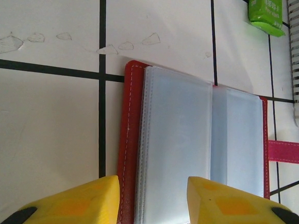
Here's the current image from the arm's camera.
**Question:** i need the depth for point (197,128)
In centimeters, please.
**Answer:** The distance from the camera to point (197,128) is 13.5 centimeters.

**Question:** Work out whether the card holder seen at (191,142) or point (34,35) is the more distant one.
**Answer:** Of the two, the card holder seen at (191,142) and point (34,35), the farther is the card holder seen at (191,142).

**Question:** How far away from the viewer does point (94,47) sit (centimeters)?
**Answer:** Measured from the camera, point (94,47) is 11.3 centimeters away.

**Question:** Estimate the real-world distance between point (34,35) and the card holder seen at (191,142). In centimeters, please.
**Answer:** Going straight from point (34,35) to the card holder seen at (191,142) covers 10.5 centimeters.

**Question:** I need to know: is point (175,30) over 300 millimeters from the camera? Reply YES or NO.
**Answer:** NO.

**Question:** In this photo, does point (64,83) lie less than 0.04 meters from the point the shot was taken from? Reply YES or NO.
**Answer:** NO.

